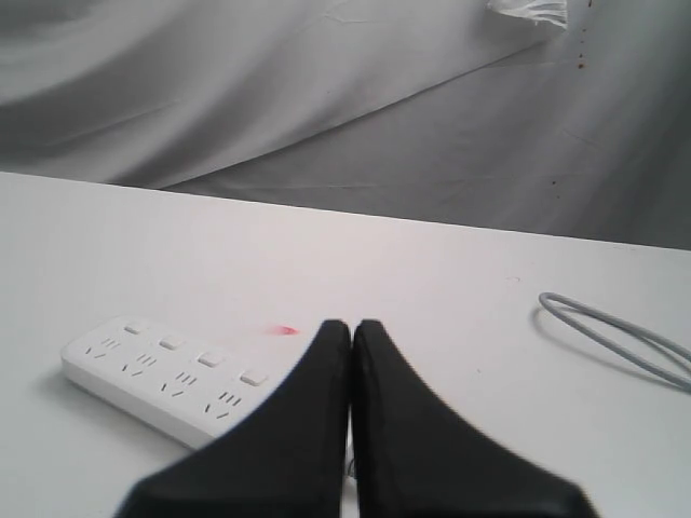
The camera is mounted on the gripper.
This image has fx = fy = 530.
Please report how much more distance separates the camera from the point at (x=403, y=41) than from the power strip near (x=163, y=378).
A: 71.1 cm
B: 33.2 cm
A: 71.1 cm
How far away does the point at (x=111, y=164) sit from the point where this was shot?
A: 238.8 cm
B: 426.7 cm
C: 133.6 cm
C: 133.6 cm
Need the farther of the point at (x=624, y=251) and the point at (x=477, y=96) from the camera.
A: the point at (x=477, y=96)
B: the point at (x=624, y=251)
A: the point at (x=477, y=96)
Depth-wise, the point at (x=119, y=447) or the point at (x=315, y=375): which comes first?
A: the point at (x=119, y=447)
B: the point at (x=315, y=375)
B: the point at (x=315, y=375)
